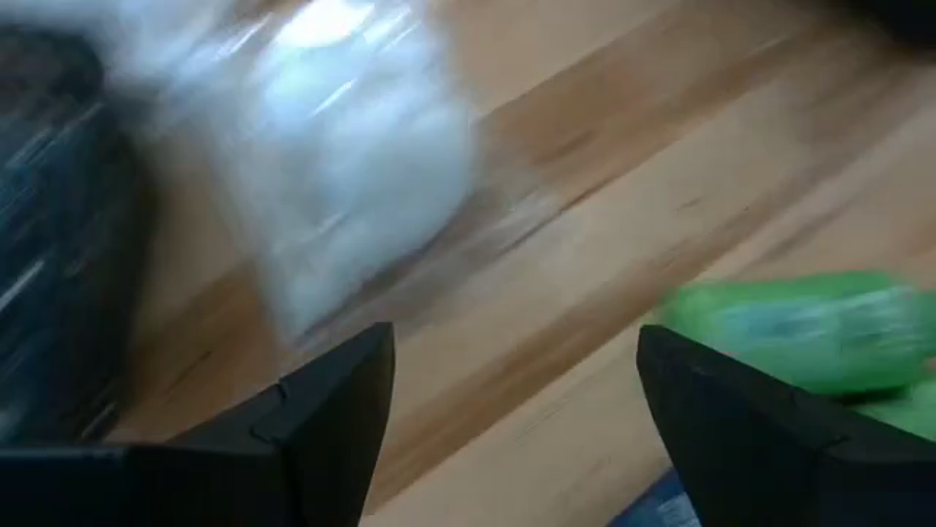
### Suppose the green bottle at (805, 330) is slid to the left in the camera's view while the gripper stays still. Relative to the gripper, is the green bottle at (805, 330) moving toward it or away from it?
1. away from it 2. toward it
2.

### If something were placed exactly halfway between the white packet at (344, 161) and the green bottle at (805, 330), would it appear to the right of the white packet at (344, 161)?
1. no 2. yes
2.

### Scanning the camera image from right to left, does the white packet at (344, 161) show up later than the gripper?
1. yes 2. no
1.

### If this picture were rotated 90 degrees counterclockwise, which of the green bottle at (805, 330) or the white packet at (344, 161) would be further left?
1. the white packet 2. the green bottle
1.

